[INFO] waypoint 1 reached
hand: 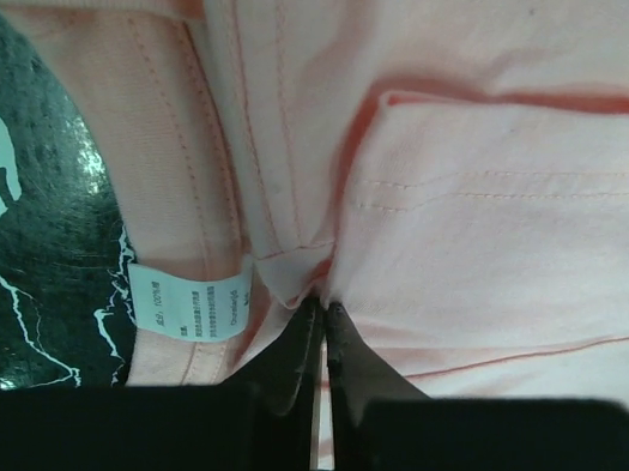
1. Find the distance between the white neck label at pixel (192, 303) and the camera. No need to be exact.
129 millimetres
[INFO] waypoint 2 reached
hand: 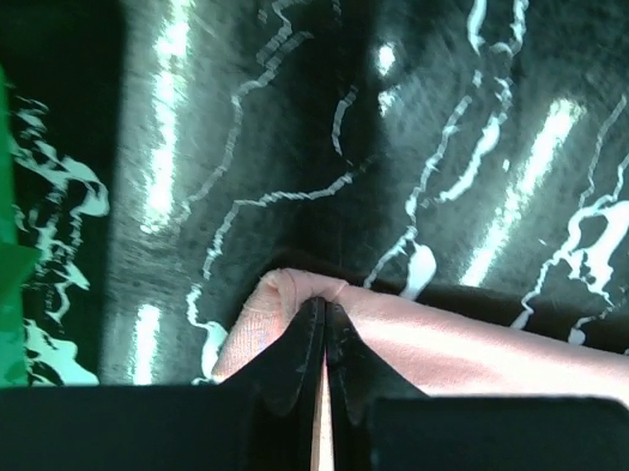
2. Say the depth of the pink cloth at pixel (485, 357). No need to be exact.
153 millimetres
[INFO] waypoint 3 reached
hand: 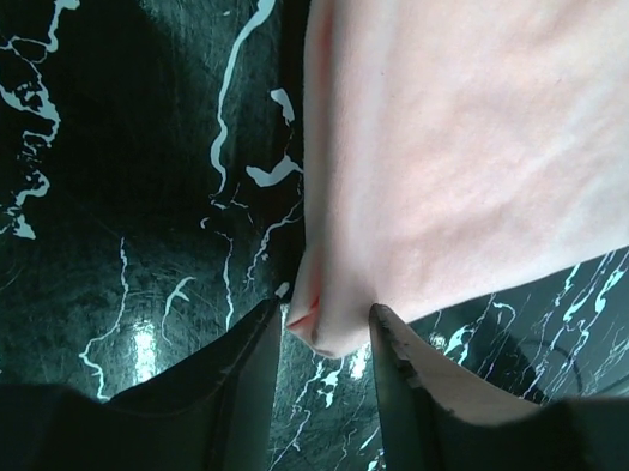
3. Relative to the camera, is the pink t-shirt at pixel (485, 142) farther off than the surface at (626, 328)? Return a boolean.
false
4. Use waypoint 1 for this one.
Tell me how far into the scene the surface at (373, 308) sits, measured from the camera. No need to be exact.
140 millimetres
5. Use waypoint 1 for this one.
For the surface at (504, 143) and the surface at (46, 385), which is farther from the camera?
the surface at (46, 385)
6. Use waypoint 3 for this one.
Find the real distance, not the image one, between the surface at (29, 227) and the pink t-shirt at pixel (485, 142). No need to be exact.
135 millimetres
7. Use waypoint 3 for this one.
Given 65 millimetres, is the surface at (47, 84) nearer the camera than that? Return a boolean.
false
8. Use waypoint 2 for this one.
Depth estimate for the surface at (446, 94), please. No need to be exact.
117 millimetres
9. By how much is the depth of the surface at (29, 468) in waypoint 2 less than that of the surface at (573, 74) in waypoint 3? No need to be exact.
131 millimetres
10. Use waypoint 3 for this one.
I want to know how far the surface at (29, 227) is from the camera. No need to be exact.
116 millimetres
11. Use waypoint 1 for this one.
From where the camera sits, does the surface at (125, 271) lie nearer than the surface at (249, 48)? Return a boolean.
false
